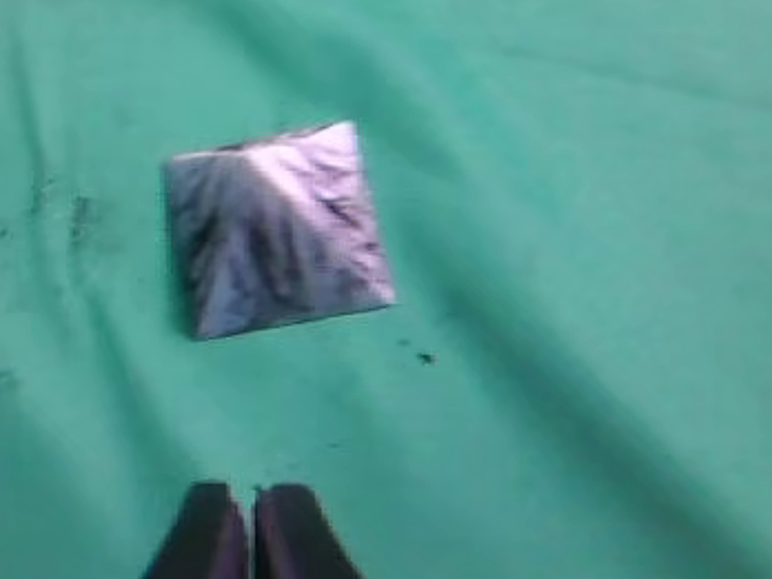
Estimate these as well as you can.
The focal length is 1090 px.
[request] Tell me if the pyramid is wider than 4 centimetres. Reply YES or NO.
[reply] YES.
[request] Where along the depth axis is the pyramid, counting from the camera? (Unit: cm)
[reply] 32.7 centimetres.
